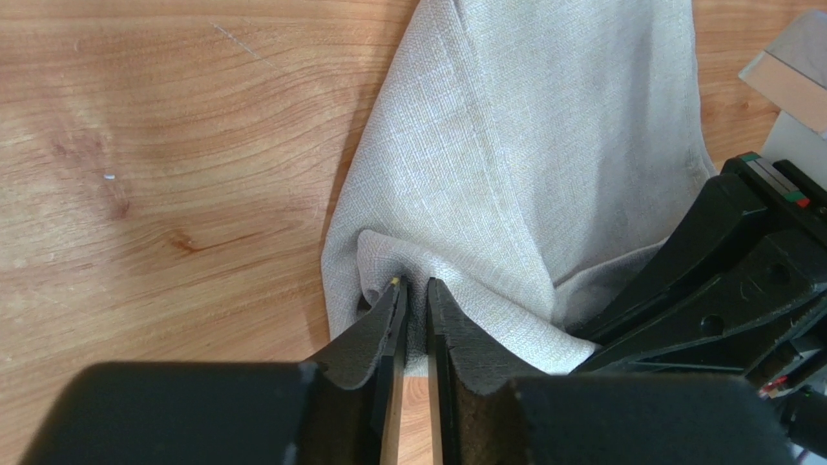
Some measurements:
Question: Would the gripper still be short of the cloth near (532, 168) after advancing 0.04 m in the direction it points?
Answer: Yes.

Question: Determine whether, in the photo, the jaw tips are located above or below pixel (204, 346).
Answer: Above.

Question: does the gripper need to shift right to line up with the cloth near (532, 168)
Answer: Yes.

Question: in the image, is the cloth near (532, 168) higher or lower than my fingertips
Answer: Higher.

